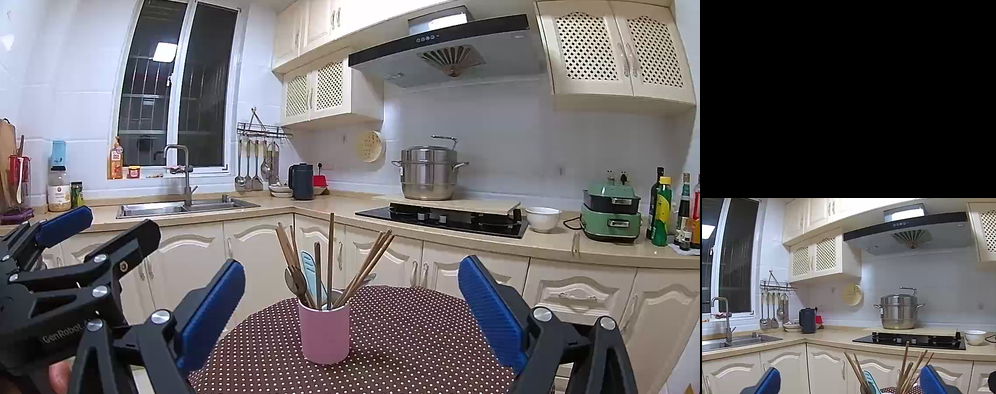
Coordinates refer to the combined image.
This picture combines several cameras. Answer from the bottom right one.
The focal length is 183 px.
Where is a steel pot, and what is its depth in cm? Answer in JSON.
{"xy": [898, 311], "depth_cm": 122.4}
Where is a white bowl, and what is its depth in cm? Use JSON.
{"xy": [975, 337], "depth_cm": 90.0}
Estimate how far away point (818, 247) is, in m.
1.687
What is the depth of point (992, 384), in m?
0.103
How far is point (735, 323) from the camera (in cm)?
147.6
